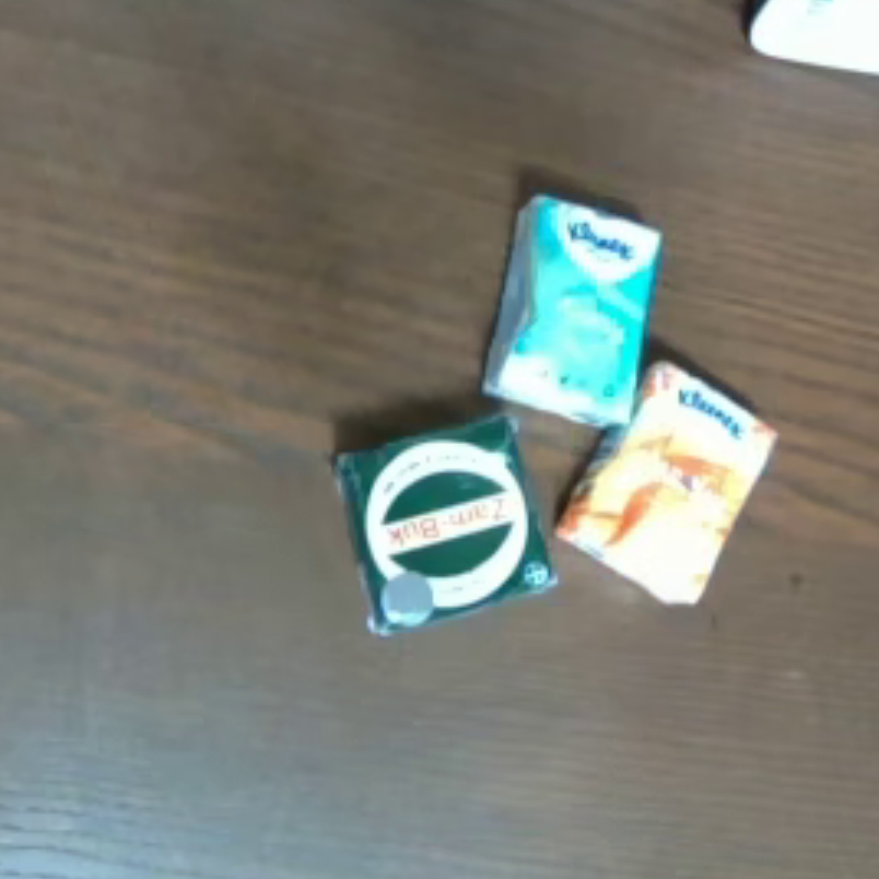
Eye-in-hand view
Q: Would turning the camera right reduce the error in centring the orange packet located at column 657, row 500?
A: yes
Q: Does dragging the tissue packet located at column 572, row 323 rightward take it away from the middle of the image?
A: yes
